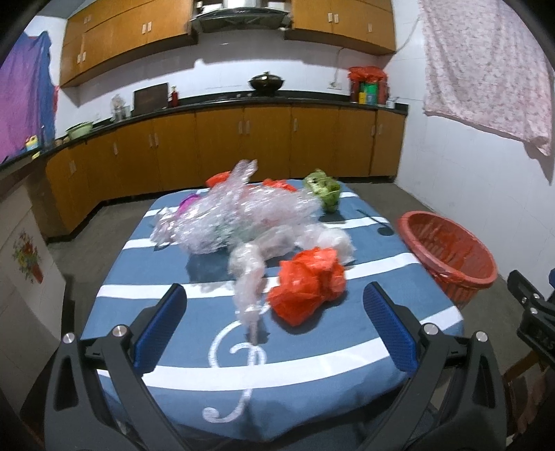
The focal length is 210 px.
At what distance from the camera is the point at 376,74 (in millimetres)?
1640

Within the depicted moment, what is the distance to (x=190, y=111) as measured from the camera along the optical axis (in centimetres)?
138.4

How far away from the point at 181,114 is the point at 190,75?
691 millimetres

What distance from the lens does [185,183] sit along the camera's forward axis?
169.6 centimetres

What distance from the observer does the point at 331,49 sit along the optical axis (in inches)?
64.74

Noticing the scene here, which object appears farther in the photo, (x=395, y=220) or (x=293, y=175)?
(x=293, y=175)

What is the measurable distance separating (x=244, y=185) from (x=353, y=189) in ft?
5.682

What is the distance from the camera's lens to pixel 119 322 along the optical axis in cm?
20.8

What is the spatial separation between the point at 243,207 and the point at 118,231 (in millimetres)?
1535

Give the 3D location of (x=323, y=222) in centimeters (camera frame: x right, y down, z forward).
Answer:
(9.5, -0.9, 42.5)

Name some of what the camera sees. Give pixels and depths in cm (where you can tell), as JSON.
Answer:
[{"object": "blue striped table", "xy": [173, 271], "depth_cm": 30.6}, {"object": "crumpled orange plastic bag", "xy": [307, 285], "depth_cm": 21.7}, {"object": "green wrapper", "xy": [324, 193]}]

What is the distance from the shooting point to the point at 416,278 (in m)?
0.276

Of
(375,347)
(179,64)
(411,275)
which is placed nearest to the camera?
(375,347)

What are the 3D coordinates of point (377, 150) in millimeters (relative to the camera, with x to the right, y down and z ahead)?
(970, -736, 1784)

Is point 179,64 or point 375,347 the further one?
point 179,64

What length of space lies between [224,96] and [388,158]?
5.655ft

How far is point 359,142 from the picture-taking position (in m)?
1.722

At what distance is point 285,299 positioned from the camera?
0.693 feet
